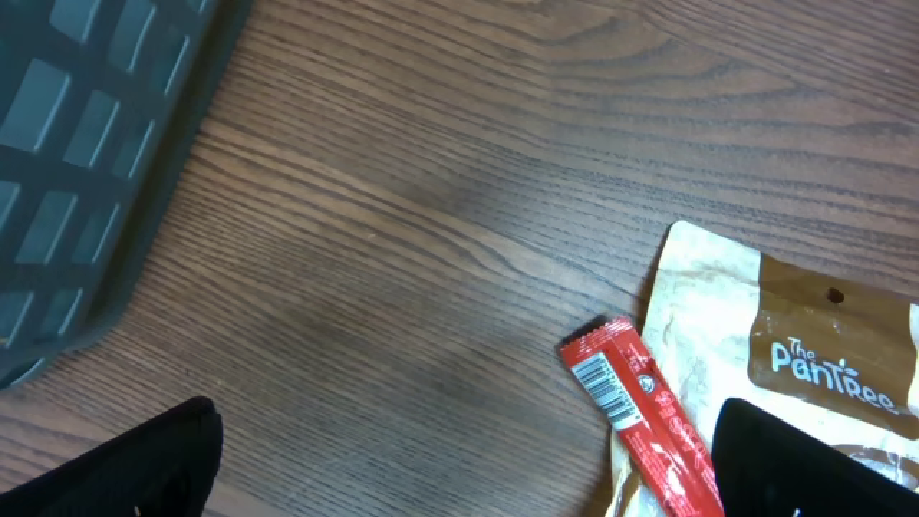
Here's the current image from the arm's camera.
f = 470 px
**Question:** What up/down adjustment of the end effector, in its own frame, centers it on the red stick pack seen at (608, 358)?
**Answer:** down by 2 inches

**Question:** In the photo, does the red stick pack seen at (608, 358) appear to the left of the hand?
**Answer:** no

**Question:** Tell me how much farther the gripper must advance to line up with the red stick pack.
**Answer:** 4 inches

